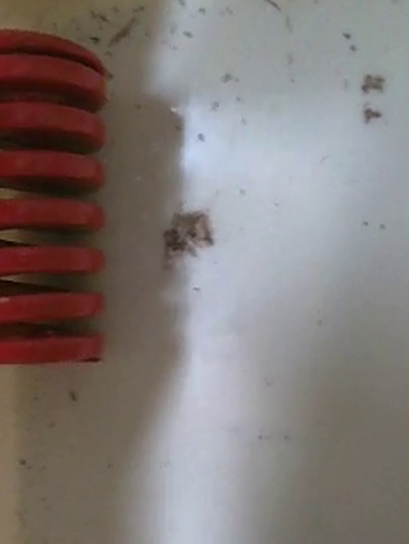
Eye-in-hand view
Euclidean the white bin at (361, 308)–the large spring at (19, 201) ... 61 mm.
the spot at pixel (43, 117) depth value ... 117 mm.
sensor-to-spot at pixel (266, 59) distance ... 118 mm.
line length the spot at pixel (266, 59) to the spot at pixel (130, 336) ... 54 mm.
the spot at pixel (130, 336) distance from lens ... 124 mm.
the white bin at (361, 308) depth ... 109 mm.
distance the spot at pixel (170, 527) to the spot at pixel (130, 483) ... 11 mm.
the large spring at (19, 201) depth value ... 116 mm.
